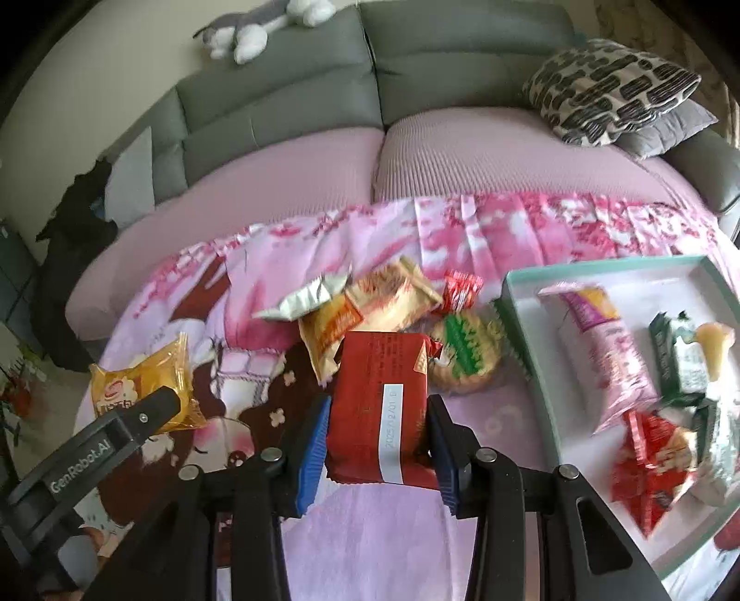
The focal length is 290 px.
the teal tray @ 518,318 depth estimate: 6.2 in
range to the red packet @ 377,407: 4.2 in
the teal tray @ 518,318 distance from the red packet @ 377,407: 4.1 in
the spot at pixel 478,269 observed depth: 8.7 in
